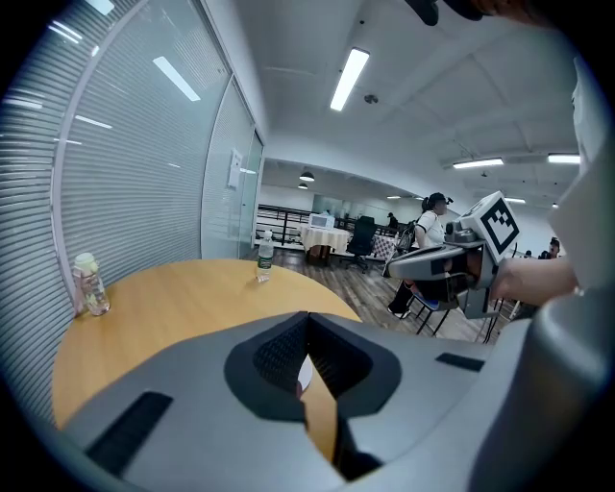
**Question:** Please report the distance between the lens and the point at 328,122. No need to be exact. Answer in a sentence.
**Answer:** Seen from the camera, the point at 328,122 lies at a depth of 2.8 metres.

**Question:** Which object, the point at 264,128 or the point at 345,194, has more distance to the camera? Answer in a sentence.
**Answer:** Of the point at 264,128 and the point at 345,194, the more remote from the camera is the point at 345,194.

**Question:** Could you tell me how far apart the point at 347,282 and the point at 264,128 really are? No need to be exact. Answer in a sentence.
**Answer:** The straight-line distance between the point at 347,282 and the point at 264,128 is 3.3 metres.

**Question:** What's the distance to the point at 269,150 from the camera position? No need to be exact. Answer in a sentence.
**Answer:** In this image, the depth of the point at 269,150 is roughly 2.9 metres.

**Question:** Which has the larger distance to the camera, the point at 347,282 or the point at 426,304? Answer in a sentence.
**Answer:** Out of the point at 347,282 and the point at 426,304, the one further from the camera is the point at 347,282.

